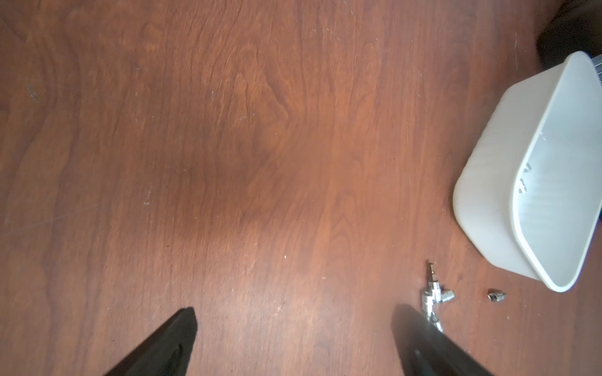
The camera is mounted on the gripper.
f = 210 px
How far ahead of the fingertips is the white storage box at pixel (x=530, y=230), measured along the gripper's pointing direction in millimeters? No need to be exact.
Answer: 179
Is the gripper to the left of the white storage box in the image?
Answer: Yes
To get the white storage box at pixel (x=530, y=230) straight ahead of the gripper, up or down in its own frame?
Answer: down
